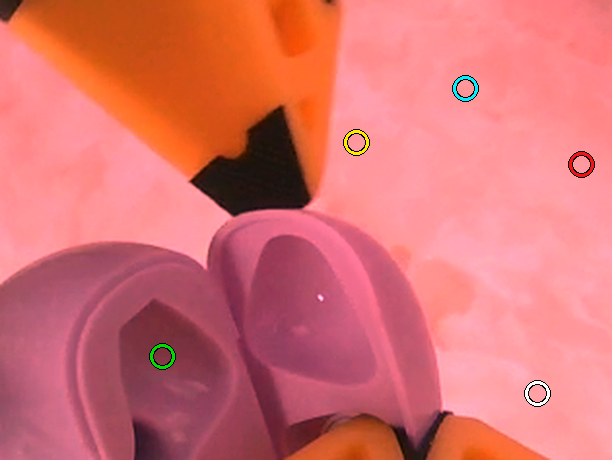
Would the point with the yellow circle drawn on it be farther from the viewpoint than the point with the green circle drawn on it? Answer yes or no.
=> yes
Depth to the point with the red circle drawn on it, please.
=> 28.2cm
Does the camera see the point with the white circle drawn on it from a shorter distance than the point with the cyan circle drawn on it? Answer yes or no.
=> yes
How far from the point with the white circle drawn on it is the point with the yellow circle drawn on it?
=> 12.8cm
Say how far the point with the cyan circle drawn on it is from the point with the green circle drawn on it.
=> 25.0cm
